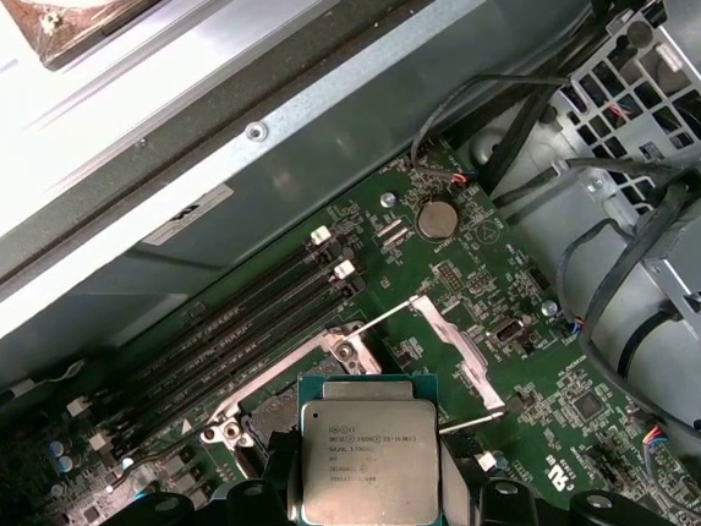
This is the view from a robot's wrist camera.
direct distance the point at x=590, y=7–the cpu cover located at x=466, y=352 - 17.8 cm
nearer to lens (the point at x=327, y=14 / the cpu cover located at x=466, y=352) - the point at x=327, y=14
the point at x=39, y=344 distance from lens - 17.5 cm
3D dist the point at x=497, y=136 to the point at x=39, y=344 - 24.2 cm
